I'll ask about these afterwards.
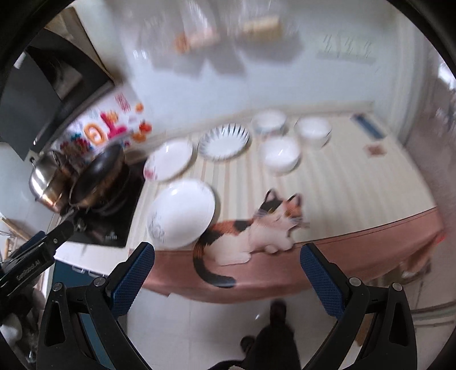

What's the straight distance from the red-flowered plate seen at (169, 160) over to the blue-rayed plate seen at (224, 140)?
21.8 cm

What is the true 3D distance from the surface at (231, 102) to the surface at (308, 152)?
32.4 cm

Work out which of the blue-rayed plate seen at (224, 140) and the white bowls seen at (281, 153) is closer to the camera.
The white bowls

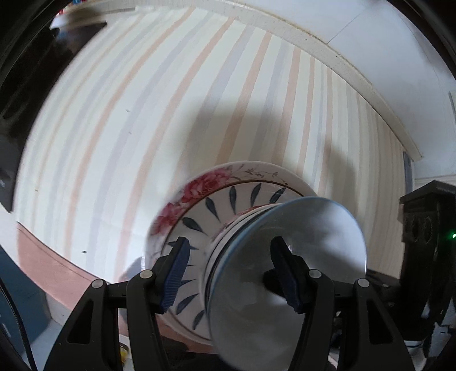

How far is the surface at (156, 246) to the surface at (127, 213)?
6.7 cm

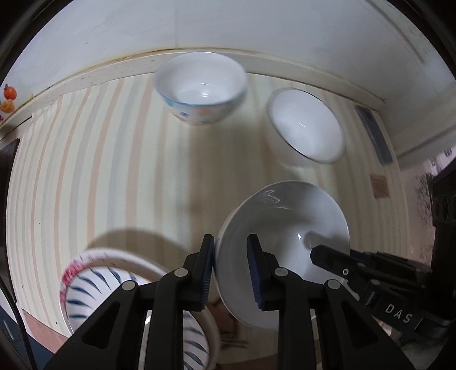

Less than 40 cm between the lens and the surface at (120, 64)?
Yes

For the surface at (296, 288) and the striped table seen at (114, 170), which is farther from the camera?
The striped table seen at (114, 170)

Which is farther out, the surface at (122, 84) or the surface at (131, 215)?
The surface at (122, 84)

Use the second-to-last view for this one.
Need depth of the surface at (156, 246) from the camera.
13.0 cm

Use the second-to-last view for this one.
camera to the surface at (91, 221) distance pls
15.4 cm

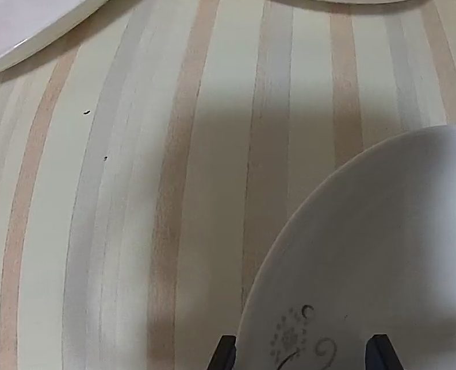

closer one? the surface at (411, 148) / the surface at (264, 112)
The surface at (411, 148)

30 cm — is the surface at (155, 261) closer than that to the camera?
Yes

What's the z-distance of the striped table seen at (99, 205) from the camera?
19.4 cm

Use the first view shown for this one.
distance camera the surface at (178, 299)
104.8 cm

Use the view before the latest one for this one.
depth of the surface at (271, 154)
24.0 cm

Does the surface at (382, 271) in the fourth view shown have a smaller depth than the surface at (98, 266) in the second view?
Yes

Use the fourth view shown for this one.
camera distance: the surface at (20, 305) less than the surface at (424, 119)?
Yes

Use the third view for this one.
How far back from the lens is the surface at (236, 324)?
17.8 cm

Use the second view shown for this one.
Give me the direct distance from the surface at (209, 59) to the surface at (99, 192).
23.0 cm

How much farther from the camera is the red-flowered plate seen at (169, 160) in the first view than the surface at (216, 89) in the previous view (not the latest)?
39.2 cm

